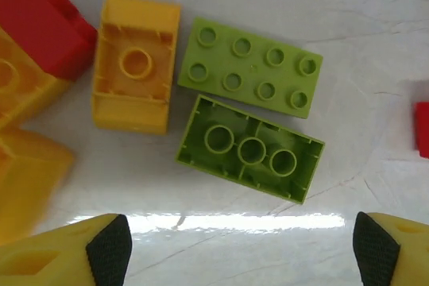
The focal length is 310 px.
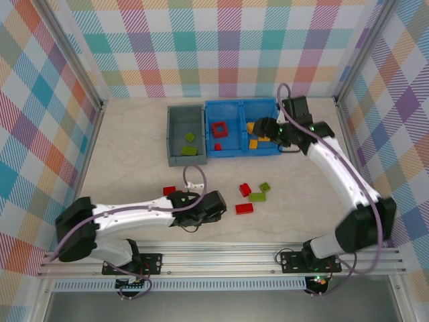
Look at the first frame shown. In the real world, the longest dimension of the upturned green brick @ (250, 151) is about 2.4 in.
